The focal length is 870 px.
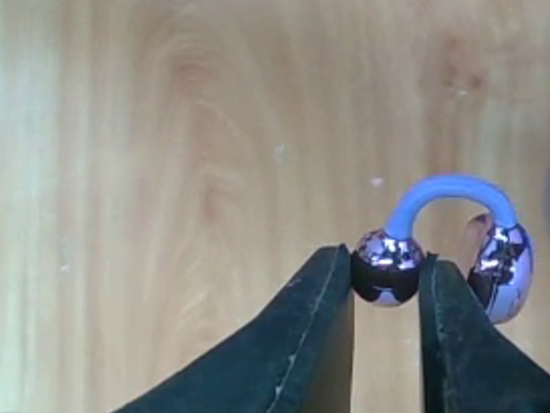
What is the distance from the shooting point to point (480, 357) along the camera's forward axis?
0.307 ft

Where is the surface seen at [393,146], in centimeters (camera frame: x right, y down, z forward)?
(4.8, -2.4, 34.4)

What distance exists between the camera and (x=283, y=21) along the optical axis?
0.345 metres

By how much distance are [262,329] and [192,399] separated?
2.3cm

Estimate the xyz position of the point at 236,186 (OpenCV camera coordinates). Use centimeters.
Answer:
(-1.3, -0.8, 34.2)

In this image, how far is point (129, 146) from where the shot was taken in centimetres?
34.1

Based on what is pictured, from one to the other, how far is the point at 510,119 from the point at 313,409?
273 millimetres

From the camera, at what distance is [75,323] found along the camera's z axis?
33.7cm

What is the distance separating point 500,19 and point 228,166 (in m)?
0.127

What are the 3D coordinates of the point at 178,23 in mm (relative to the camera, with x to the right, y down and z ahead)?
(-36, -72, 344)

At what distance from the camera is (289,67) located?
34.4 centimetres

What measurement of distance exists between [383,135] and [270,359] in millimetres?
254

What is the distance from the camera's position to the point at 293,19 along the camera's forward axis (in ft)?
1.134

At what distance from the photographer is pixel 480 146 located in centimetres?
34.6

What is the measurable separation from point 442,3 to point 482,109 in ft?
0.155

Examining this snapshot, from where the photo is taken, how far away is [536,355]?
0.342 meters

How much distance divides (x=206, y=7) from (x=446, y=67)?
98 millimetres

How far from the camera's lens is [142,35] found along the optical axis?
1.127 feet
